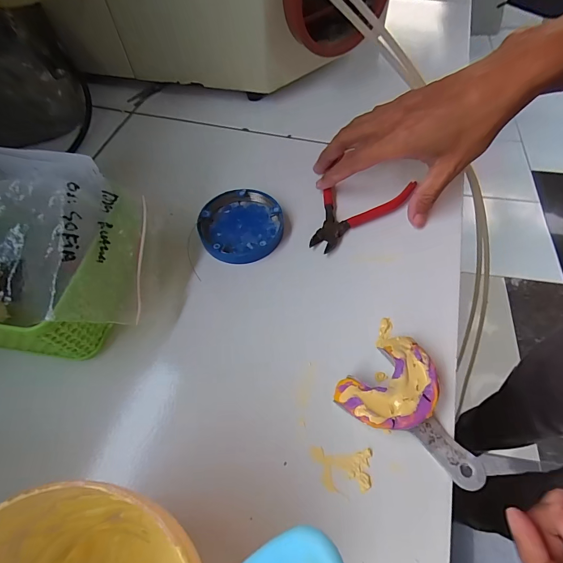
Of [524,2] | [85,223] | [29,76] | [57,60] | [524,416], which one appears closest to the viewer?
[85,223]

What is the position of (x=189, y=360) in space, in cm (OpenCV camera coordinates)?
(-8.2, 7.1, 30.3)

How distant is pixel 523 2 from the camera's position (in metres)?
1.559

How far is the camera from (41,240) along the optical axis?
227 millimetres

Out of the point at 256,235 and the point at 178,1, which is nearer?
the point at 256,235

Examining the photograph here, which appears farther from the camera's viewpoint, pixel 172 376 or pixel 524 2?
pixel 524 2

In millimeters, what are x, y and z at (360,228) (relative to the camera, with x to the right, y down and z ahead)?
(74, -50, 317)

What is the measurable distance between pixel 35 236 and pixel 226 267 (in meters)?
0.140

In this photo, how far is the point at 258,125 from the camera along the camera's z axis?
1.402 ft

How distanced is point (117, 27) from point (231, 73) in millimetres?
138

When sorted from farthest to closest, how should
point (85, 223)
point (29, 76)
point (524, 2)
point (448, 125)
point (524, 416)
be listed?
point (524, 2)
point (524, 416)
point (29, 76)
point (448, 125)
point (85, 223)

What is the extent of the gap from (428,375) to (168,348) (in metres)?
0.212

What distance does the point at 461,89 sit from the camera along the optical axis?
0.847ft

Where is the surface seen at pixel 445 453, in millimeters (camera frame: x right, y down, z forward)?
(106, 111, 218)

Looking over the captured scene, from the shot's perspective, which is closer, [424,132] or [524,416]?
[424,132]

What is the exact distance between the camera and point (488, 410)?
81.4 centimetres

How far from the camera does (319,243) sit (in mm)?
308

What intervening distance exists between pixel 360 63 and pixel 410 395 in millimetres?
376

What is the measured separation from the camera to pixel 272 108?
0.425m

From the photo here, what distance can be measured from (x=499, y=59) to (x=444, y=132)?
6.4 cm

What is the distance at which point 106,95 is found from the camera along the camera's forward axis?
0.443 metres

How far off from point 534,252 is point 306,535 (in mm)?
1705

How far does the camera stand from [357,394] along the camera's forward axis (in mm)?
223
